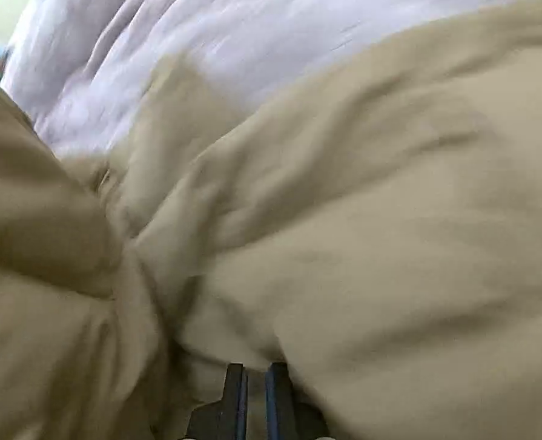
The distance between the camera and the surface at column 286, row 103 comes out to 14.0 cm.
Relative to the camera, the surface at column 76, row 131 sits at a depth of 39.4 cm.
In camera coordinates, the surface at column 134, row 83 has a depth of 33.7 cm.
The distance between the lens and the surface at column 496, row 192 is 9.5 cm.
